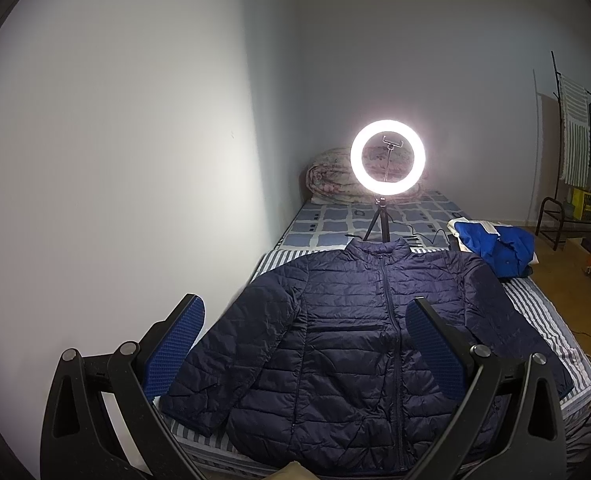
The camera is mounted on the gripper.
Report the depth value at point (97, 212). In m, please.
Point (97, 212) sits about 0.248 meters away.
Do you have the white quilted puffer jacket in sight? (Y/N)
N
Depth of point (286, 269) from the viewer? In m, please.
Somewhere near 0.758 meters.
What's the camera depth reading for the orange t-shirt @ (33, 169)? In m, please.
The camera can't see the orange t-shirt from here.
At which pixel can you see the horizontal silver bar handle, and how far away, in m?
There isn't a horizontal silver bar handle in this view.
